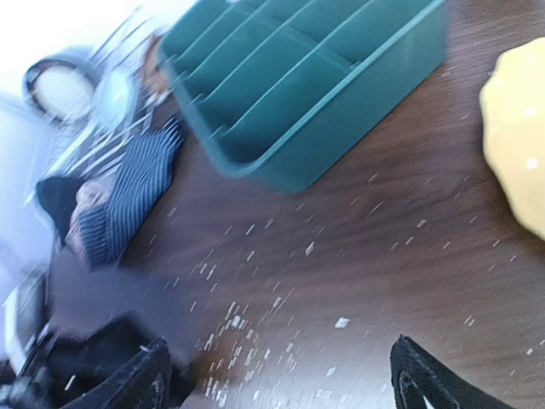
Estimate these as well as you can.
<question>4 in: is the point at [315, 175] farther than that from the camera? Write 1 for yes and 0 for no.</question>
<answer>1</answer>
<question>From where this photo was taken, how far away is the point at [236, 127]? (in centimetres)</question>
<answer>About 23.7 cm</answer>
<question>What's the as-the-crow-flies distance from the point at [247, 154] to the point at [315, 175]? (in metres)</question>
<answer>About 0.061 m</answer>
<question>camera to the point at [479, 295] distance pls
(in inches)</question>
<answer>About 6.5 in</answer>
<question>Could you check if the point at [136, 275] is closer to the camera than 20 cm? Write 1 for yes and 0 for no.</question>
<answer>0</answer>
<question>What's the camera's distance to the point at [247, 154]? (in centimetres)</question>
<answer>About 24.7 cm</answer>
